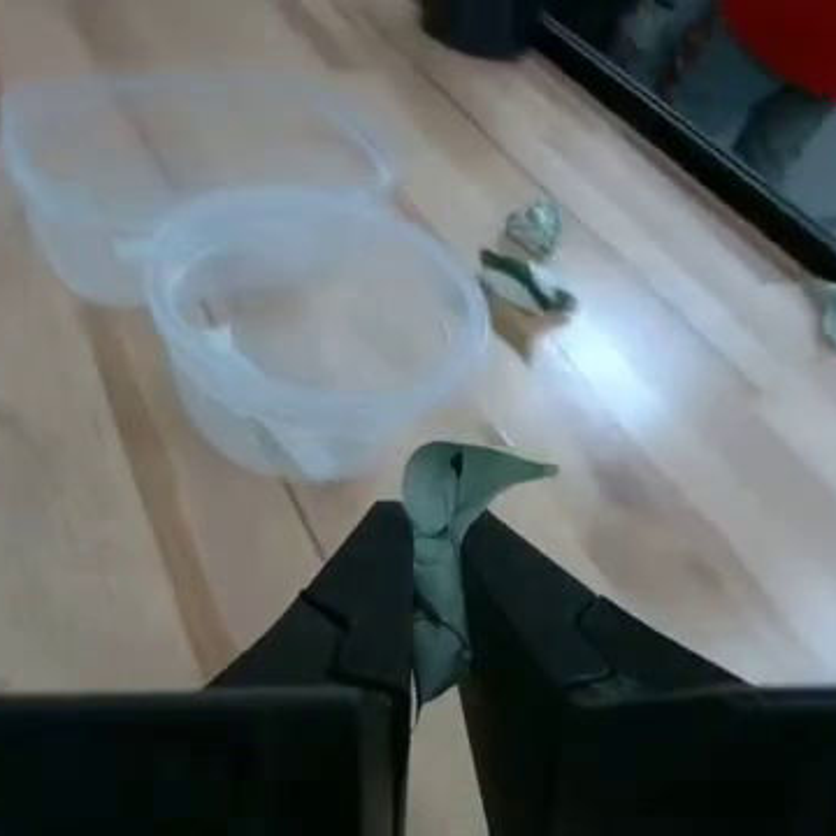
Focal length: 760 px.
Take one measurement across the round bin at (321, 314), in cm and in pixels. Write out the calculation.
Actual size ≈ 10.4 cm
Edge pixels: (190, 416), (403, 222)
Size in the image = √((403 - 190)² + (416 - 222)²) = 288 px
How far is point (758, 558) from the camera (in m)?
0.277
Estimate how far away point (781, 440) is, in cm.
33.3
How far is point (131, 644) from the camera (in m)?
0.197
